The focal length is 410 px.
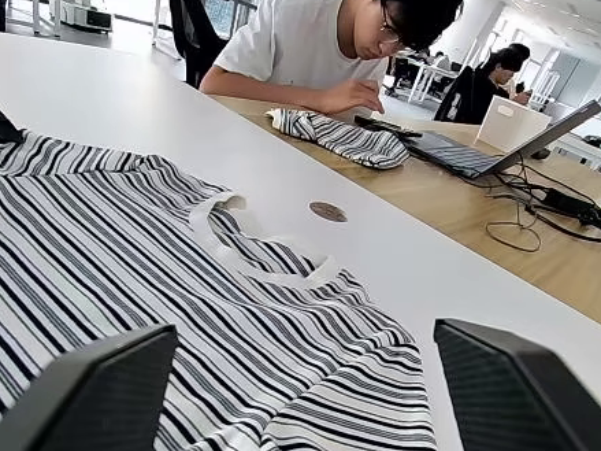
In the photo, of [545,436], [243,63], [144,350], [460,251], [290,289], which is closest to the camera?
[545,436]

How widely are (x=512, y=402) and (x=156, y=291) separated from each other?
234mm

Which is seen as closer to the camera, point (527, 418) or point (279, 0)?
point (527, 418)

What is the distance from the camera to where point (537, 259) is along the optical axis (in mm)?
522

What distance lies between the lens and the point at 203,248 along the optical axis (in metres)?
0.32

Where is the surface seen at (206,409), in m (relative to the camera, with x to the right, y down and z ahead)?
(-0.045, 0.087, 0.191)

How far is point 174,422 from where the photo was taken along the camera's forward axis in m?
0.18

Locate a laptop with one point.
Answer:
(477,150)

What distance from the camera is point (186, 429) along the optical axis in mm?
179

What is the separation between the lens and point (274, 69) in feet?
3.15

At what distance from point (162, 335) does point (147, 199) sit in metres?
0.30

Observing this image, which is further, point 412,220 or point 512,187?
point 512,187

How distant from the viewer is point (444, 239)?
48.6cm

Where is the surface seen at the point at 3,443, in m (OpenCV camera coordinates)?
(-0.039, 0.029, 0.053)

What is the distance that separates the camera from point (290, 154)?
0.62 metres

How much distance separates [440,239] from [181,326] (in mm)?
341

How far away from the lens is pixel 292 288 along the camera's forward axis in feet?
1.00

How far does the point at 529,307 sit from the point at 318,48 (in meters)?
0.76
